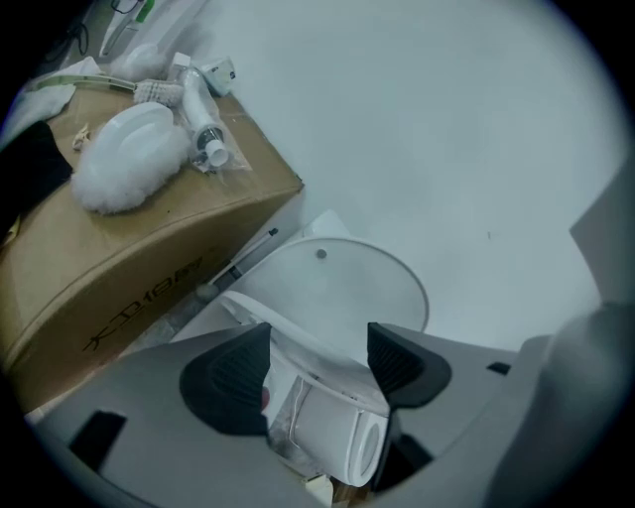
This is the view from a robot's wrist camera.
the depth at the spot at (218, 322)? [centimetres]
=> 30.6 cm
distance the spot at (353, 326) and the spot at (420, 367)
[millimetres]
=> 235 mm
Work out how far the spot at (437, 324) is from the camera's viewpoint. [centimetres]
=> 47.1 cm
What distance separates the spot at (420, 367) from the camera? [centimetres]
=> 4.2 cm
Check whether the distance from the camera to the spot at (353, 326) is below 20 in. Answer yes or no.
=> Yes
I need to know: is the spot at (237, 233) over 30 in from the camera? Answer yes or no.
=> No
